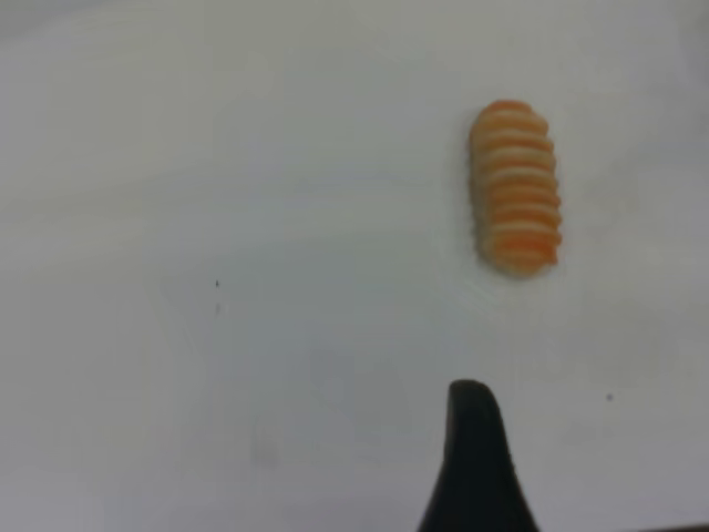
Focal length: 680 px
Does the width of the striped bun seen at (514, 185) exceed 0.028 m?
Yes
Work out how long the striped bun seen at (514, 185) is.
0.148 m
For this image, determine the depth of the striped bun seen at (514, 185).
0.507 m
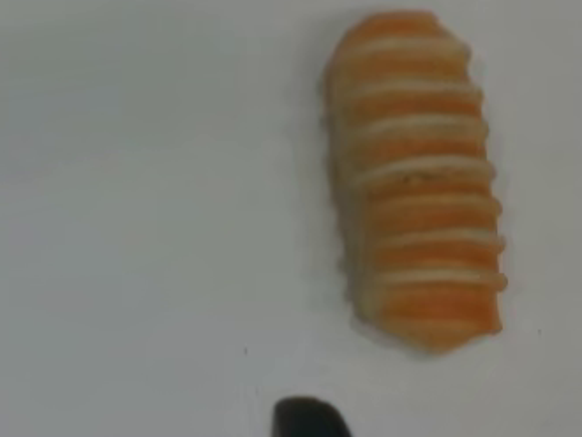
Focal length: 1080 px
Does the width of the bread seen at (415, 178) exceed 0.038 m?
Yes
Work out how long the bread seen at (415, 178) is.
0.149 m
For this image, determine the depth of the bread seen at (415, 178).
0.441 m
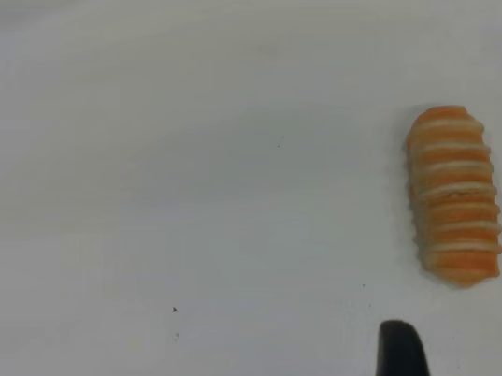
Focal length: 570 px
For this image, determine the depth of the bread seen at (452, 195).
0.440 m
